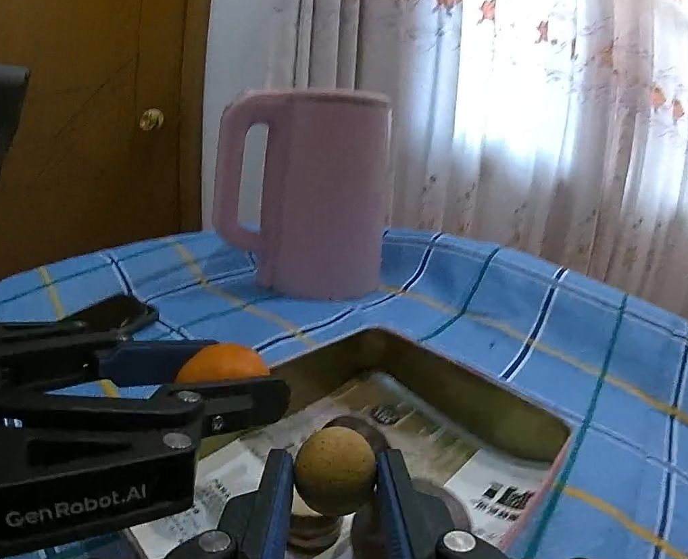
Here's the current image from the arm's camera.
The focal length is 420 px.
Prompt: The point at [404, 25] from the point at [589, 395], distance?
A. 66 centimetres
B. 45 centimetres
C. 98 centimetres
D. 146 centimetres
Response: C

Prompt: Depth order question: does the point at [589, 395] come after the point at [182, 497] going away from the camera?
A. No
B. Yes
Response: B

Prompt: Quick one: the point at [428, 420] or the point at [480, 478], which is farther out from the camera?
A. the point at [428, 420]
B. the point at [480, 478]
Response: A

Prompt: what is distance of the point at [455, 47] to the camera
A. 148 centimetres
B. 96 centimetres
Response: B

